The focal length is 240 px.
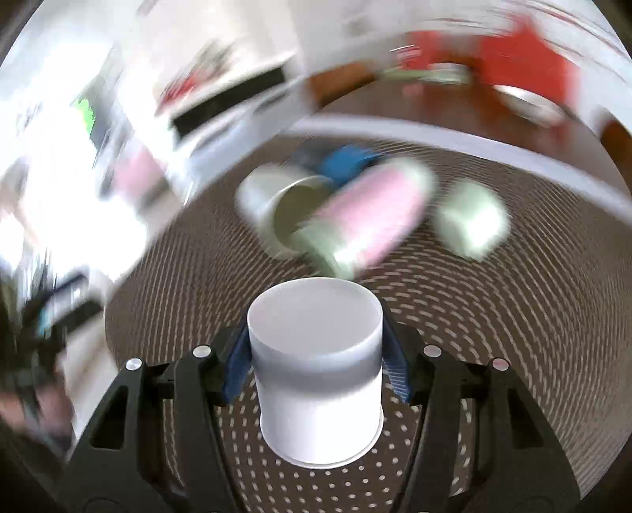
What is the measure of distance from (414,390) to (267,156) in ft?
1.655

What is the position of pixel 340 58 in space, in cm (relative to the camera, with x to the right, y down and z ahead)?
(12.8, -104.8, 107.5)

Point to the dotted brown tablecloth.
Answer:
(514,355)

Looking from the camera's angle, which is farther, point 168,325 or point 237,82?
point 237,82

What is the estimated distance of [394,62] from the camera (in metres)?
0.942

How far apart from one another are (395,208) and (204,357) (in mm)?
191

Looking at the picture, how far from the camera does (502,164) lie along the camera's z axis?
30.4cm

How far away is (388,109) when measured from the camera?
54.7 centimetres

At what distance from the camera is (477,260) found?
0.215m

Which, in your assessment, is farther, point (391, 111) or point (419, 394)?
point (391, 111)

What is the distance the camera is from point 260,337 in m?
0.085

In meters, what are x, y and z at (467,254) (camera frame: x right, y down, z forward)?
(0.155, 0.011, 0.218)

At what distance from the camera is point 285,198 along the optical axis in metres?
0.248

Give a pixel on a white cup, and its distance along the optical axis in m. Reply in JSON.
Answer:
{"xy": [316, 379], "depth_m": 0.080}

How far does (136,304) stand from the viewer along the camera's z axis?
29.1 centimetres

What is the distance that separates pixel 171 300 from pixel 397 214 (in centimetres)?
29.7

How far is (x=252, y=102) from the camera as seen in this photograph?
115.7 cm

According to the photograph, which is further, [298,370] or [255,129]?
[255,129]

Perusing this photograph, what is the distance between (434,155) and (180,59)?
1501mm
